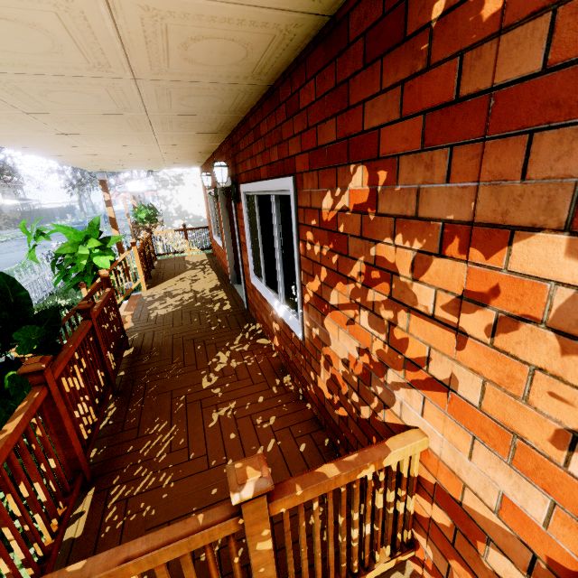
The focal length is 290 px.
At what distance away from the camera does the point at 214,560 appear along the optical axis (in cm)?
108

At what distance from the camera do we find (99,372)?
9.46 feet

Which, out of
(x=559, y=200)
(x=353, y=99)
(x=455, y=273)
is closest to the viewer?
(x=559, y=200)

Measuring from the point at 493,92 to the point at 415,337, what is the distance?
88 centimetres

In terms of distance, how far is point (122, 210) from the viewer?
75.7m

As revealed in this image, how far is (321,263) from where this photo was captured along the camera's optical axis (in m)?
2.03

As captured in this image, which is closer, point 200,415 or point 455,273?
point 455,273

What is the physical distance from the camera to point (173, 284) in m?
6.93

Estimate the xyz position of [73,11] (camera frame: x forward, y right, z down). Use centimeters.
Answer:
(125, -93, -120)

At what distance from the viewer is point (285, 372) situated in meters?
3.37

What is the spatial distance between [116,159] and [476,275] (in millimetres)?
7096

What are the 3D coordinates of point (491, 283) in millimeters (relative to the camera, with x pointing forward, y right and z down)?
(899, 631, -18)

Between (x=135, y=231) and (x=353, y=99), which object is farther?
(x=135, y=231)

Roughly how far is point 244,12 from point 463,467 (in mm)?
2180

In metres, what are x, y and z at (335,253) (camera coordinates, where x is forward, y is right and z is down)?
(1.81, 0.29, -0.22)

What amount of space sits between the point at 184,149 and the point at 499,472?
5979 mm

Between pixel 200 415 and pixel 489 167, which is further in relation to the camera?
pixel 200 415

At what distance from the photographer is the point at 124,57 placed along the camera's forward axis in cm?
169

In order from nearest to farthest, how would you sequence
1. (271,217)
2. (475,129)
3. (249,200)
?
(475,129), (271,217), (249,200)

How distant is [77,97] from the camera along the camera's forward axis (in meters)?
2.27

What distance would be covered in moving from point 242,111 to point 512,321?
3127 mm

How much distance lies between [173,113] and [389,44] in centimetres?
251

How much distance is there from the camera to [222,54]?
173 cm
